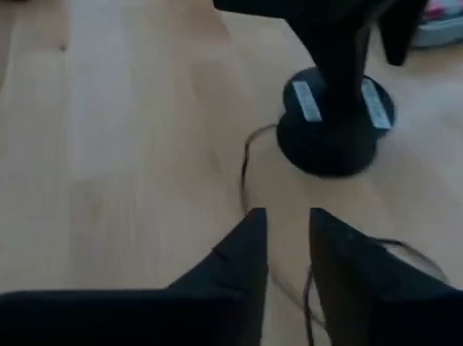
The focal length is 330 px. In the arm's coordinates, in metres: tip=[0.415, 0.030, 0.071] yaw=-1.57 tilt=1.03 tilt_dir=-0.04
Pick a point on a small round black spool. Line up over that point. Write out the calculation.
Small round black spool: at (328, 146)
Going straight down, the gripper lands at: (269, 290)
Gap right in the image: about 0.033 m
Gap up in the image: about 0.073 m
Image right, in the arm's axes = (cos(yaw), sin(yaw)) = (cos(-1.57), sin(-1.57)) = (0.001, -1.000)
Image up, in the arm's axes = (-sin(yaw), cos(yaw)) = (1.000, 0.001)
Move = gap right * image right + gap up * image up = 0.033 * (0.001, -1.000) + 0.073 * (1.000, 0.001) = (0.073, -0.033) m
Goal = tip + move = (0.415, 0.030) + (0.073, -0.033) = (0.488, -0.003) m
Distance to move = sqrt(0.073^2 + (-0.033)^2) = 0.080 m
Lined up to begin with (within 0.02 m)? 0.080 >= 0.02, so no
